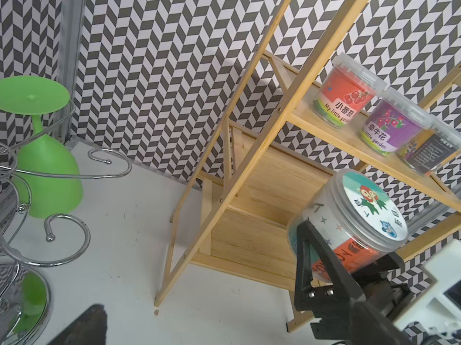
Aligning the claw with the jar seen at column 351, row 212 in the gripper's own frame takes 4.9 inches to the right and 1.9 inches down.
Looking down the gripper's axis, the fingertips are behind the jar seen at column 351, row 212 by 5.0 inches.
